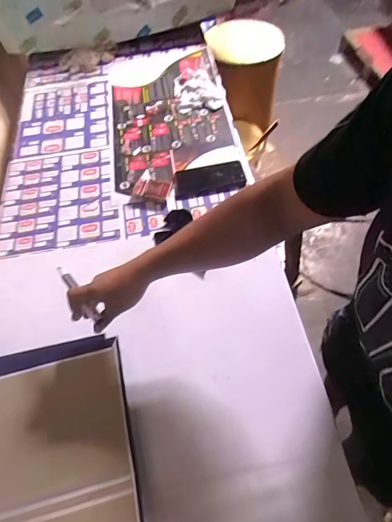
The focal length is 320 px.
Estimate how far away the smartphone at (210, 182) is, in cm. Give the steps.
Opposite edges: (174, 187), (245, 175)
True span parallel to the image plane ≈ 16.6 cm
Apparent span = √((245 - 174)² + (187 - 175)²) = 72 px
Distance from the camera = focal length × true span / apparent span = 320 × 16.6 / 72 = 73.8 cm
